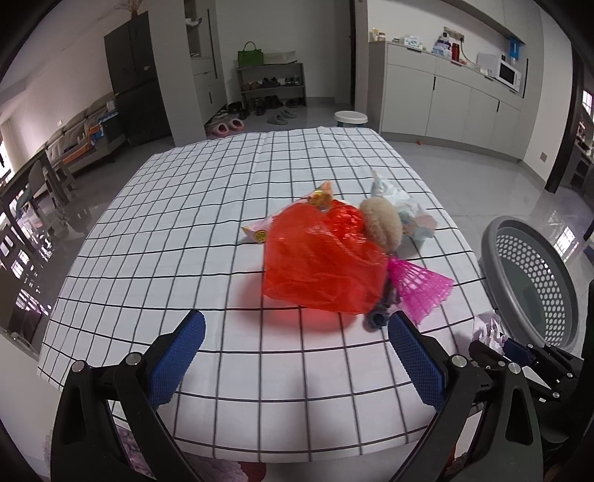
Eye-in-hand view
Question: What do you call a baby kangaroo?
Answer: A joey.

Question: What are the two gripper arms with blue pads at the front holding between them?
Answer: Nothing, as far as can be seen.

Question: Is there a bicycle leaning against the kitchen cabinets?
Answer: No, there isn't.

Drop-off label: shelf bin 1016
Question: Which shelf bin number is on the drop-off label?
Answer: Shelf bin 1016.

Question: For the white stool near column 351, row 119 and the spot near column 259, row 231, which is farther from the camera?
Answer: white stool

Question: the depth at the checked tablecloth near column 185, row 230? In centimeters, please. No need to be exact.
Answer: 32

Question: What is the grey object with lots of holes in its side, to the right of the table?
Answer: It is a plastic basket.

